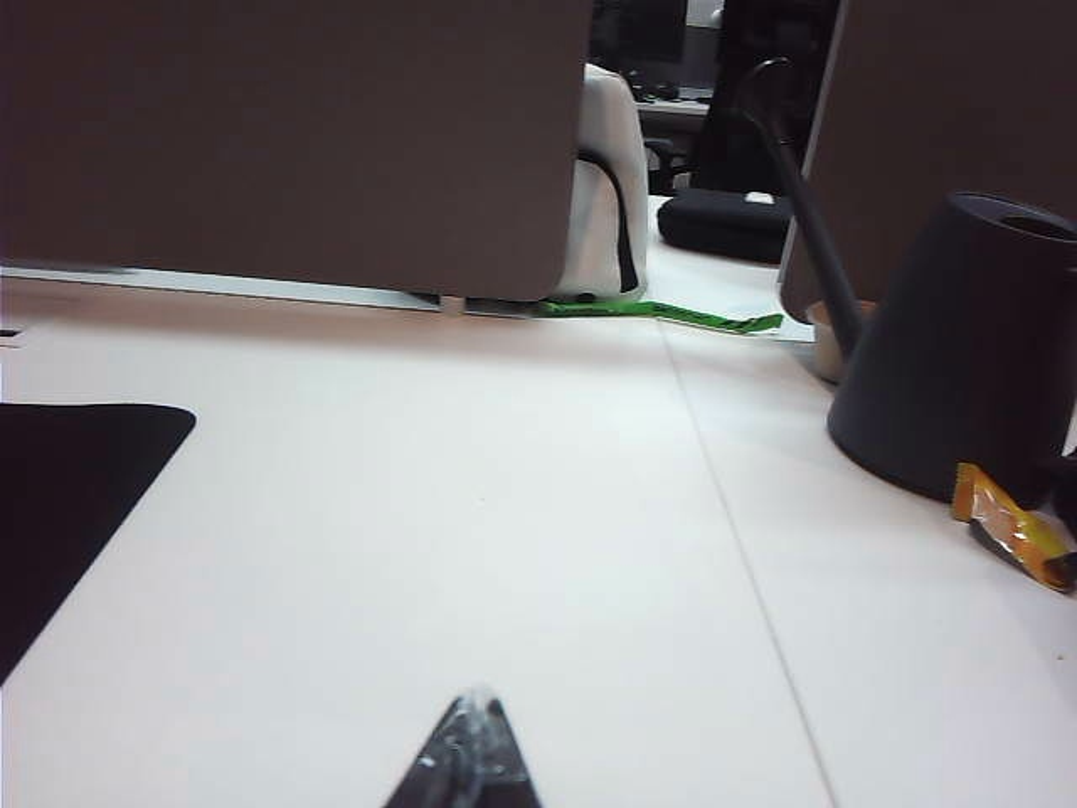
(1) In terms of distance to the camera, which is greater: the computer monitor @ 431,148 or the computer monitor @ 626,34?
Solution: computer monitor @ 626,34
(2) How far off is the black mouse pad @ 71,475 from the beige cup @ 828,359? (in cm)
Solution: 55.0
